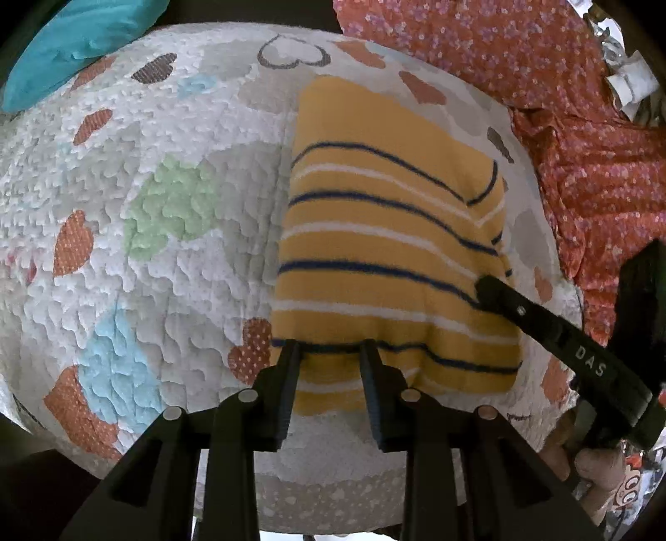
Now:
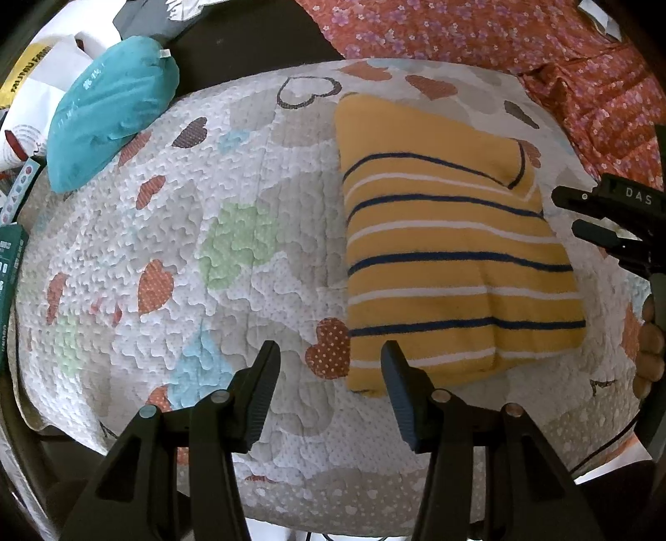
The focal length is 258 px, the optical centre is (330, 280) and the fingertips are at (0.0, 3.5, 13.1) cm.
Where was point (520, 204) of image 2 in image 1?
[474, 231]
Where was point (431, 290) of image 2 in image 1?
[363, 308]
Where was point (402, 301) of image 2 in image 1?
[330, 316]
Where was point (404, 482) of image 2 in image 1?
[322, 492]
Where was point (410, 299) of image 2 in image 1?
[340, 315]
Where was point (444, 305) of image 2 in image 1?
[376, 327]
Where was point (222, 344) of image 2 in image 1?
[137, 328]
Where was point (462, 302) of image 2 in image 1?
[396, 327]
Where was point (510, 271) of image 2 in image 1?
[451, 304]
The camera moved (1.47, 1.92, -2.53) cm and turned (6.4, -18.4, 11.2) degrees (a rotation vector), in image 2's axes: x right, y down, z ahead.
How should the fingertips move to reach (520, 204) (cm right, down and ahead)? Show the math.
Same point in image 1: (474, 231)
Lens distortion: too large to triangulate
Depth by eye ≈ 15.4 cm
Right of the camera ≈ 14.9 cm
Down from the camera ≈ -6.0 cm
From the fingertips = (right, down, depth) - fingertips = (14.9, -6.0, 15.4) - (0.0, 3.5, 13.1) = (14.9, -9.5, 2.3) cm
If I closed now, would that point be between the fingertips? no
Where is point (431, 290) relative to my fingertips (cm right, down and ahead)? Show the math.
Same point in image 1: (363, 308)
Lens distortion: too large to triangulate
Depth by eye ≈ 14.3 cm
Right of the camera ≈ 5.9 cm
Down from the camera ≈ 0.6 cm
From the fingertips = (right, down, depth) - fingertips = (5.9, 0.6, 14.3) - (0.0, 3.5, 13.1) = (5.9, -2.9, 1.2) cm
If I closed now, would that point be between the fingertips? no
